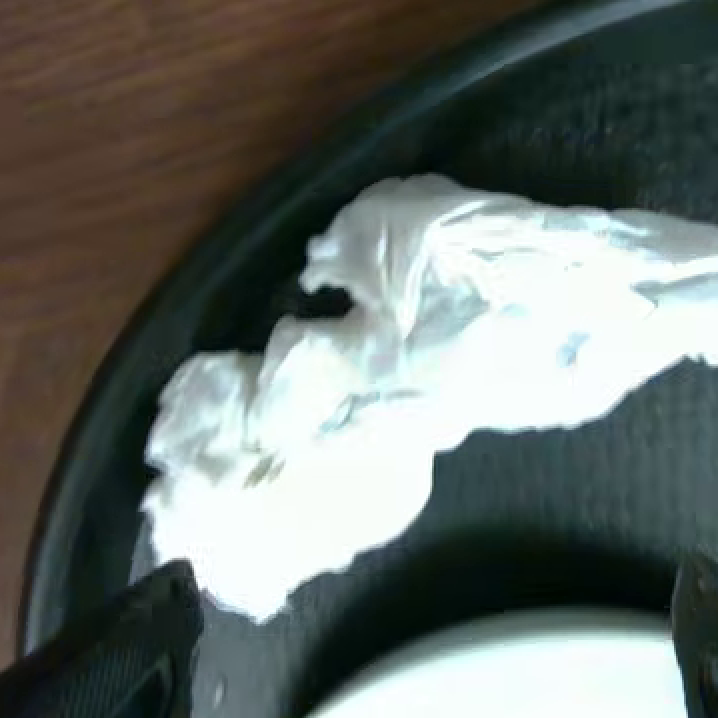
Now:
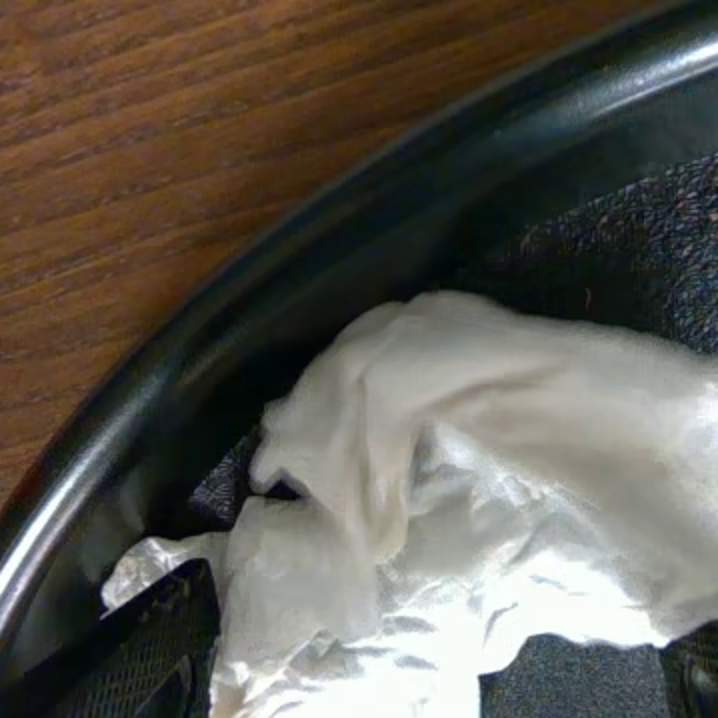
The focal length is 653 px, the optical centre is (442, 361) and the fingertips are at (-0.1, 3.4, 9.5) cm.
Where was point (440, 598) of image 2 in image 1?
[427, 365]
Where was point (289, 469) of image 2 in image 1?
[328, 284]
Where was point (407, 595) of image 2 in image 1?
[406, 370]
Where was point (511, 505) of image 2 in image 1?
[481, 300]
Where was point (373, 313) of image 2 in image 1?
[381, 182]
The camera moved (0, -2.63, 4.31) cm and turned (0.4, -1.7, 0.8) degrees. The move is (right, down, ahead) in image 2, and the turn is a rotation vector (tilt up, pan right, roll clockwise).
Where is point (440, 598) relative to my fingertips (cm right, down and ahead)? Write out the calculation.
Match in image 1: (427, 365)
Lens distortion: small
With the camera's turn undone = (427, 365) rotated by (-0.4, 1.7, -0.8) degrees = (446, 370)
Disparity in y = 370 − 598 = -228 px
Pixels from centre = 370 − 361 = 9 px
Depth = (focal length × move down − pixels from centre × move ahead) / disparity = (653 × (-2.63) − 9 × 4.31) / (-228) = (-1717.39 − 38.79) / (-228) = -1756.18 / (-228) = 7.7 cm
Right of the camera = (x − centre x) × depth / focal length = (440 − 442) × 7.7 / 653 = 0.0 cm
Down from the camera = (y − centre y) × depth / focal length = (598 − 361) × 7.7 / 653 = 2.8 cm
From the fingertips = (right, down, depth) − fingertips = (0.0, 2.8, 7.7) − (-0.1, 3.4, 9.5) = (0.1, -0.6, -1.8) cm
Between the fingers? maybe
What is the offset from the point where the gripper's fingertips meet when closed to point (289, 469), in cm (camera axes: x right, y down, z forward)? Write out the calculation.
Match in image 1: (328, 284)
Lens distortion: small
With the camera's turn undone = (328, 284) rotated by (-0.4, 1.7, -0.8) degrees = (347, 290)
Disparity in y = 290 − 469 = -179 px
Pixels from centre = 290 − 361 = -71 px
Depth = (focal length × move down − pixels from centre × move ahead) / disparity = (653 × (-2.63) − (-71) × 4.31) / (-179) = (-1717.39 − (-306.01)) / (-179) = -1411.38 / (-179) = 7.9 cm
Right of the camera = (x − centre x) × depth / focal length = (289 − 442) × 7.9 / 653 = -1.9 cm
Down from the camera = (y − centre y) × depth / focal length = (469 − 361) × 7.9 / 653 = 1.3 cm
From the fingertips = (right, down, depth) − fingertips = (-1.9, 1.3, 7.9) − (-0.1, 3.4, 9.5) = (-1.8, -2.1, -1.6) cm
Between the fingers? no
